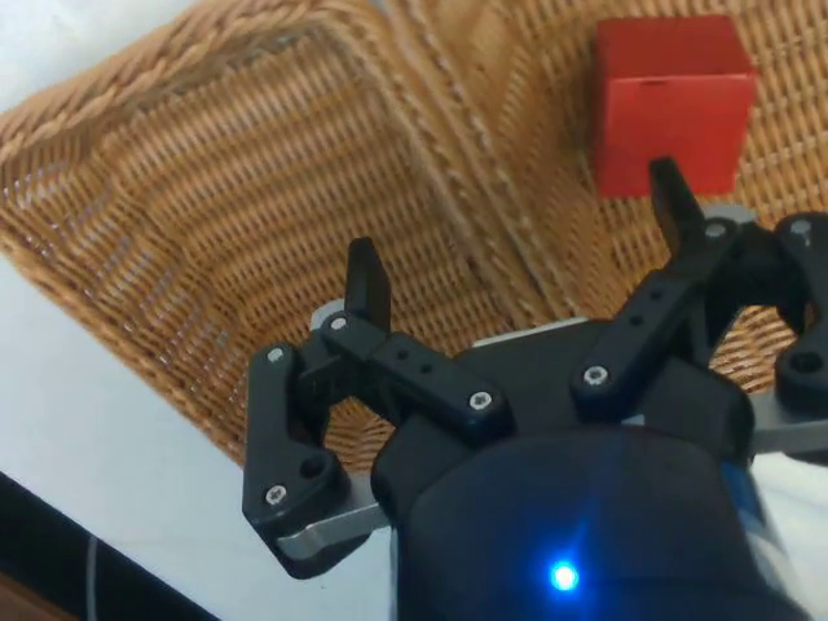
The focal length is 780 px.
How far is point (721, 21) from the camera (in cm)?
29.7
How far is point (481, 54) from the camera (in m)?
0.290
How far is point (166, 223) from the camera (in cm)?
39.0
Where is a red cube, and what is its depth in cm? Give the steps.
Pixel: (670, 100)
Endpoints: (597, 107), (752, 107)
Size in pixels = 752 - 597 = 155 px
Physical size ~ 5.2 cm
Depth = focal length * physical size / size in pixels = 780 * 5.2 / 155 = 26.2 cm
